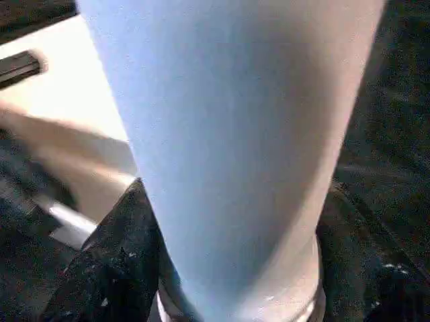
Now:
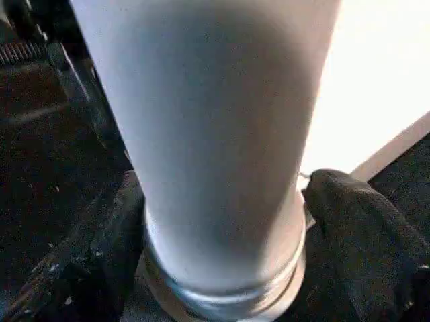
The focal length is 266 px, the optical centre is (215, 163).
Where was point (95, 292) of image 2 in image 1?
on the gripper
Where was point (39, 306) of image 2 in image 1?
on the gripper
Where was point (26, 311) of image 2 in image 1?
on the gripper
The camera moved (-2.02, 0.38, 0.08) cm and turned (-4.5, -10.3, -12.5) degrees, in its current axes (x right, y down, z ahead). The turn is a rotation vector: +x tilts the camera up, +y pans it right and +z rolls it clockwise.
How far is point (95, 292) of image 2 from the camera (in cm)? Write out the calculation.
Match in image 1: it moves with the camera, so can't triangulate
Estimated depth ≈ 6.5 cm
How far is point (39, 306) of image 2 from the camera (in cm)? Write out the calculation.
Match in image 1: it moves with the camera, so can't triangulate
Estimated depth ≈ 5.2 cm
